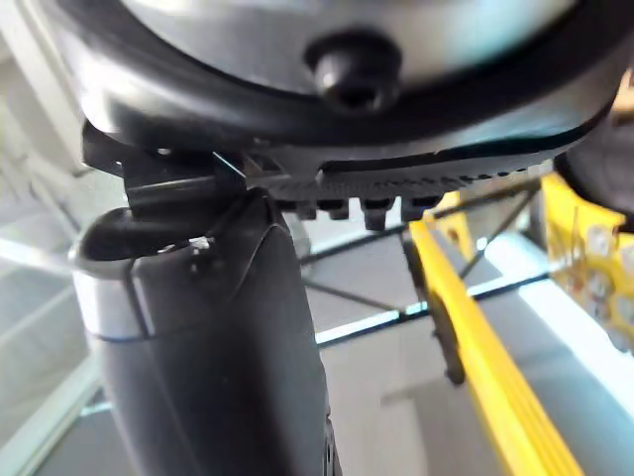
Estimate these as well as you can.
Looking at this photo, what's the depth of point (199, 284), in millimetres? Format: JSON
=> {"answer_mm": 53}
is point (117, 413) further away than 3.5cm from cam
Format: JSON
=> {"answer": true}
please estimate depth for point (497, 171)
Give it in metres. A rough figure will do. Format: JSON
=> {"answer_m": 0.08}
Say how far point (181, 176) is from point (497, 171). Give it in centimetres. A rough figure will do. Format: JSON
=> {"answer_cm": 8}
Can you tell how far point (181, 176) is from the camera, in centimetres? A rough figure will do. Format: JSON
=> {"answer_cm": 6}
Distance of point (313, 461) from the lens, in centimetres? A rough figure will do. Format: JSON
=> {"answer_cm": 8}
